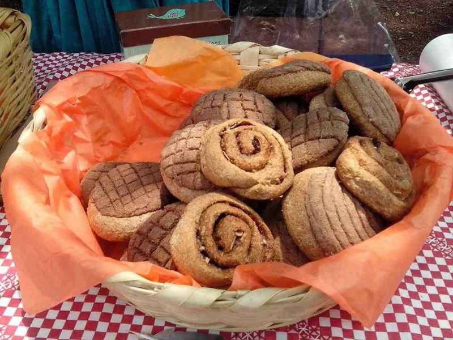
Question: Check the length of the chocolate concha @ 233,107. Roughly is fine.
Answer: 10 centimeters

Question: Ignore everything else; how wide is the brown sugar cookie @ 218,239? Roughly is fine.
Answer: 9 centimeters

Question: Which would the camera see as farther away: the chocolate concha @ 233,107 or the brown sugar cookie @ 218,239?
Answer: the chocolate concha

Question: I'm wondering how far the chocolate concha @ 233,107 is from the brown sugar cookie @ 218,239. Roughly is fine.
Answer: 20 centimeters

